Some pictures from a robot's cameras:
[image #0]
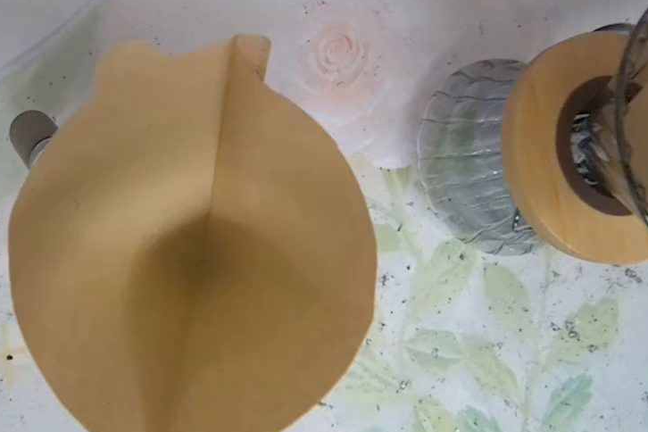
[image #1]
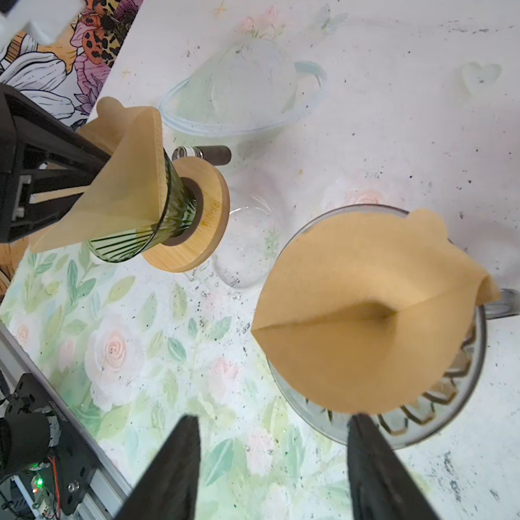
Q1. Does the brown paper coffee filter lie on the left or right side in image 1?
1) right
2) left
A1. 1

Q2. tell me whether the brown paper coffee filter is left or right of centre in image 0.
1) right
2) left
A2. 2

